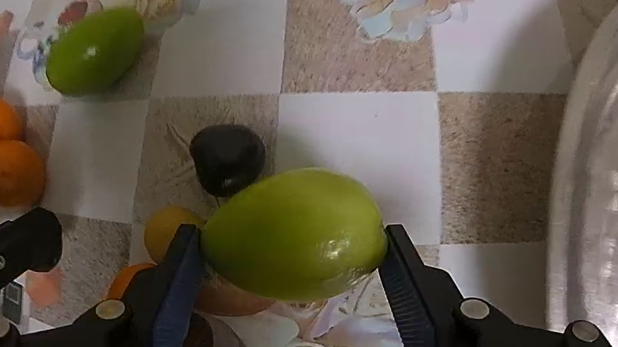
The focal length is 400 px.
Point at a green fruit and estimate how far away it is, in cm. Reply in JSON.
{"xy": [301, 234], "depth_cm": 9.4}
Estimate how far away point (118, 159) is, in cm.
17.8
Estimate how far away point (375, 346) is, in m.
0.13
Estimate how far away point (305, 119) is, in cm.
16.2
